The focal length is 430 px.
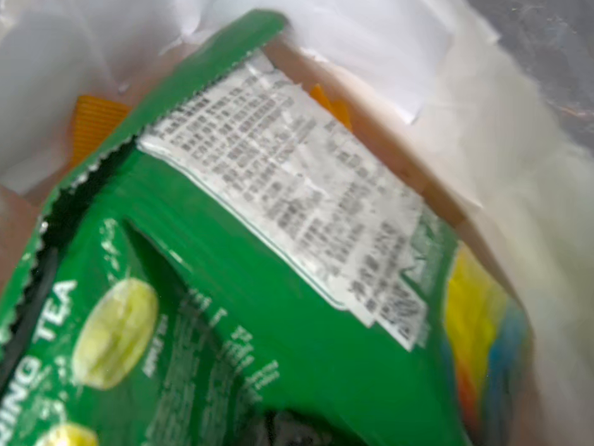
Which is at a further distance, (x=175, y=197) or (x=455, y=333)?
(x=455, y=333)

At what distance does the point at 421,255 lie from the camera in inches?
4.49

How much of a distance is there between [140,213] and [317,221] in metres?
0.04

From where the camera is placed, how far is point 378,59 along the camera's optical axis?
5.04 inches

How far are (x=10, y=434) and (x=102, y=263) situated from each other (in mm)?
29

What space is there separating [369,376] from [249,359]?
26 mm

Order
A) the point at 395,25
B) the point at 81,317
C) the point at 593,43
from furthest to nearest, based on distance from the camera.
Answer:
the point at 593,43 > the point at 395,25 > the point at 81,317

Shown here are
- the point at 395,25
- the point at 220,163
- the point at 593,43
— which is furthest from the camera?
the point at 593,43

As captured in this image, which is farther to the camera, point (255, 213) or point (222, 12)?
point (222, 12)

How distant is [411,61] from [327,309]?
0.07 meters

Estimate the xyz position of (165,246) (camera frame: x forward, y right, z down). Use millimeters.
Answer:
(88, -27, 4)

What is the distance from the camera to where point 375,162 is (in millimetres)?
119

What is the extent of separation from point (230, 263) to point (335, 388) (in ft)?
0.11

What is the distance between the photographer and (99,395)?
0.242ft

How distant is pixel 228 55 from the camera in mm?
111

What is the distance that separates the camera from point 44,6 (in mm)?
86

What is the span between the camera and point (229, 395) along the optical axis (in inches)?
3.59

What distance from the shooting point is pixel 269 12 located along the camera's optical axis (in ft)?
0.41

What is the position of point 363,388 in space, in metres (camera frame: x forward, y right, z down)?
(0.096, 0.014, 0.033)

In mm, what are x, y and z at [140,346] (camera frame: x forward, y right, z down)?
(79, -29, 21)

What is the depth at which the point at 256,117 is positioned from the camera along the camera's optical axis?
10.8 cm

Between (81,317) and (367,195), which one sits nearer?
(81,317)

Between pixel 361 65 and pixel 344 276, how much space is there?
0.219 feet
